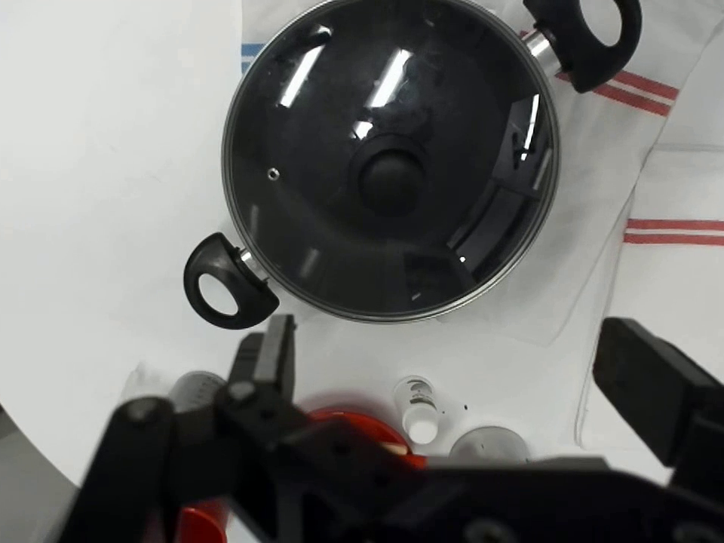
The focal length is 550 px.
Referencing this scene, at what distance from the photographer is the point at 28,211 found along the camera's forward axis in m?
0.54

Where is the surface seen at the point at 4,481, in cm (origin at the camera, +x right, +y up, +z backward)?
(-79.9, -46.9, -120.2)

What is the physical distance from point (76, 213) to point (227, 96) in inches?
7.60

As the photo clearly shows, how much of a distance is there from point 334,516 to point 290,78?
1.177ft

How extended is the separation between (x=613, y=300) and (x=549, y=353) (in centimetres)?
8.3

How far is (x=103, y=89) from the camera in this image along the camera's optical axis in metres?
0.49

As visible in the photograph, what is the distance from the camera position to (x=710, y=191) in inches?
20.88

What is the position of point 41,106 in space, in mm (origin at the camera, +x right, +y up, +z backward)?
(-296, 153, -501)

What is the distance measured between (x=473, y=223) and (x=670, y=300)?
27.3 centimetres

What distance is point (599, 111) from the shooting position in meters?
0.50

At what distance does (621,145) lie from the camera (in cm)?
51.1

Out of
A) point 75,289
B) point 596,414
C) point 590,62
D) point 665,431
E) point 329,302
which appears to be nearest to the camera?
point 665,431

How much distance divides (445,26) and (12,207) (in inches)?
17.39

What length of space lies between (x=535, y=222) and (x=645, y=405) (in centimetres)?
29.1

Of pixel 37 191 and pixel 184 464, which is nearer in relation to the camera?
pixel 184 464

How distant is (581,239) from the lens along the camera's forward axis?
1.793 feet

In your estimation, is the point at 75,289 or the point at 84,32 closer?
the point at 84,32

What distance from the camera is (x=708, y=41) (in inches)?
19.05

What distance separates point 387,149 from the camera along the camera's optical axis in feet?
1.19

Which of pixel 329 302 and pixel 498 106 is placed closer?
pixel 498 106

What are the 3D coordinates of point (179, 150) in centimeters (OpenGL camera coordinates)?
(-17.2, 11.4, -51.3)

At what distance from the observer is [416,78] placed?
0.39 m

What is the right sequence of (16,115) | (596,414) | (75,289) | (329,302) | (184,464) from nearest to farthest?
(184,464) → (329,302) → (16,115) → (75,289) → (596,414)
